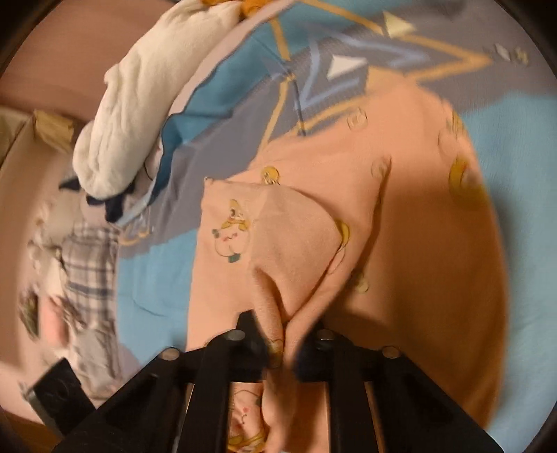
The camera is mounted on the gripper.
What's the 3D distance the spot at x=352, y=358 to the spot at x=314, y=60? Round it. around 25 cm
For this image, is the spot at x=352, y=358 less than 10 cm away from the camera? yep
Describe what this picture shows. A black two-fingered gripper is pinching a peach-coloured cloth with small cartoon prints, which lies on a blue and grey patterned fabric, with more cloth items in the blurry background.
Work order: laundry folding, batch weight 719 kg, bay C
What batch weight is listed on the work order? The listed batch weight is 719 kg.
How far does the camera sit from the spot at x=240, y=364? Round it. around 7 cm
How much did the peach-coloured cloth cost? Can't tell from the photo.
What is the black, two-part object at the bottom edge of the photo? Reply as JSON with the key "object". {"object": "gripper"}
Work out how far the pink garment at x=400, y=244 is from the camera's viewpoint. Round it. around 9 cm
